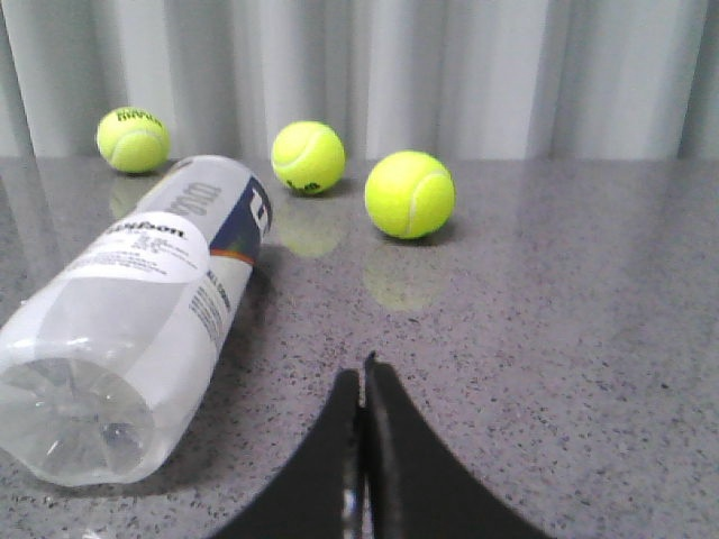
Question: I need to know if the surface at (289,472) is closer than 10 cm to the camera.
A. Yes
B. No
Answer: A

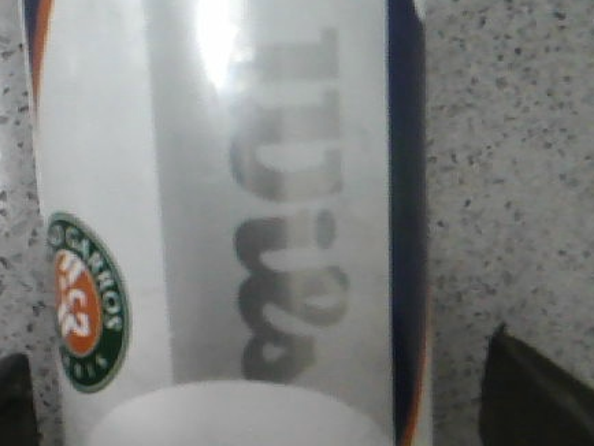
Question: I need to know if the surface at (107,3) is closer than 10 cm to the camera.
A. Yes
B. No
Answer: A

